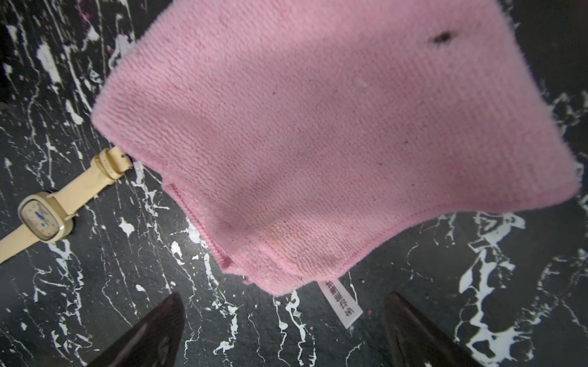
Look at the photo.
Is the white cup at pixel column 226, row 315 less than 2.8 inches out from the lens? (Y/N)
White cup not visible

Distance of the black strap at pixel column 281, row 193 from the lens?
Not in view

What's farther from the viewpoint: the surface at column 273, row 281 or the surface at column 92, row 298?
The surface at column 92, row 298

